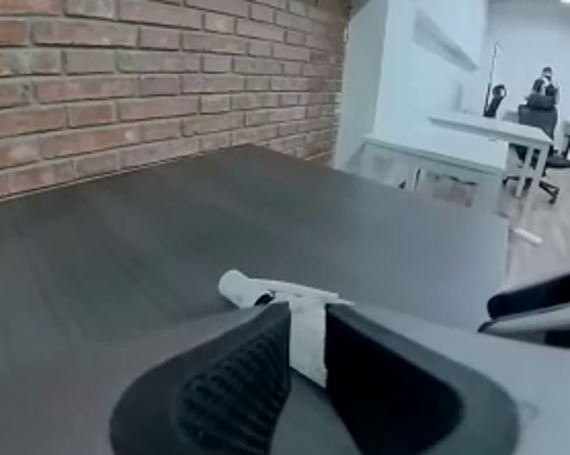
Prompt: How far is pixel [103, 50] to pixel [304, 304]? (Unit: inches)
Response: 26.6 inches

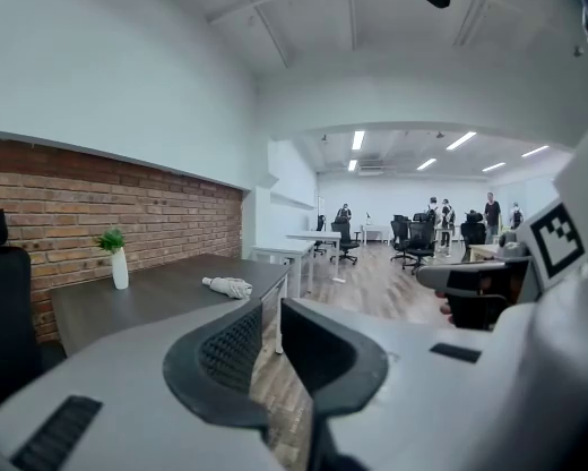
Prompt: How far is pixel [338, 205] to pixel [390, 185]? (Unit: inches)
Response: 86.0 inches

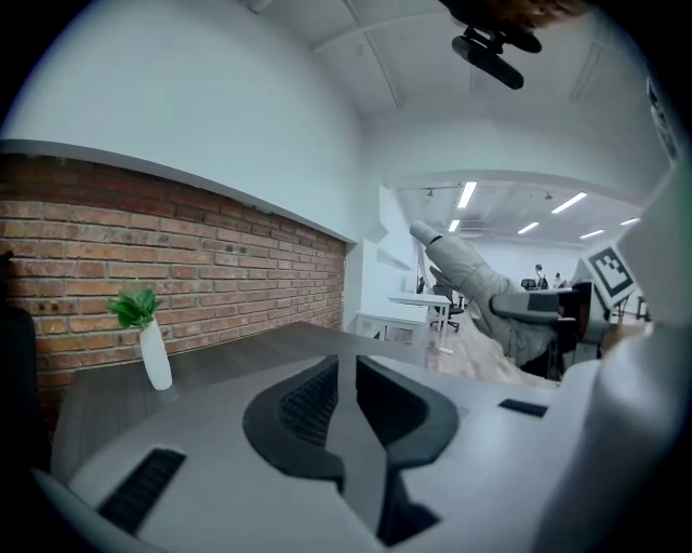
Prompt: How far is pixel [444, 200] to pixel [264, 220]? (Unit: inches)
Response: 185.7 inches

